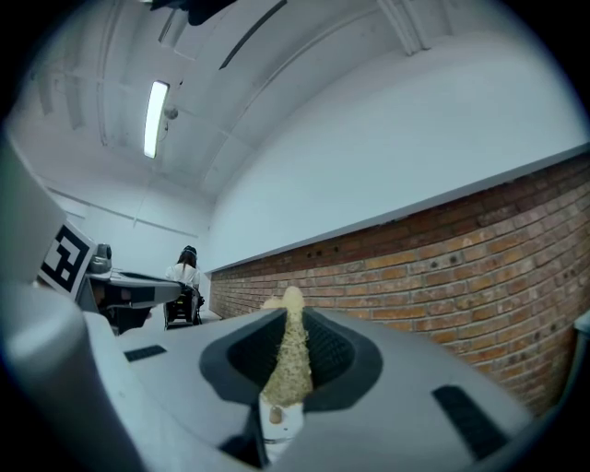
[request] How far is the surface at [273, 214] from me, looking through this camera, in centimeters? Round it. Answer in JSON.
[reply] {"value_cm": 102}
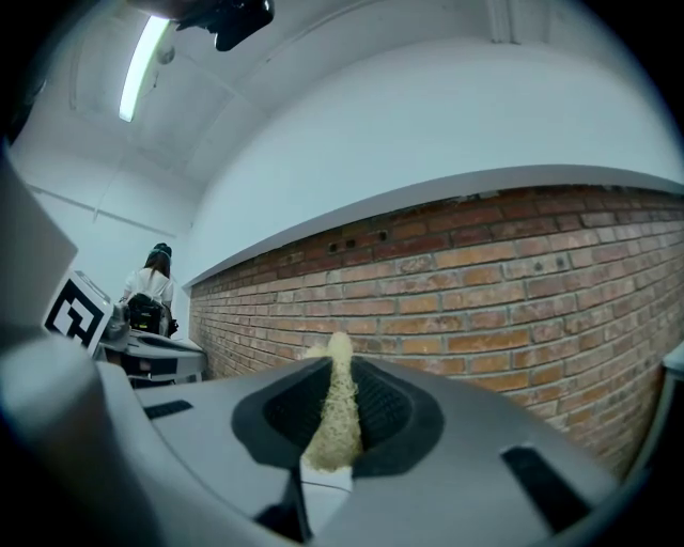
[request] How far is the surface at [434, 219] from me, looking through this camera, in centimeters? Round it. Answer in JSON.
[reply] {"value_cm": 44}
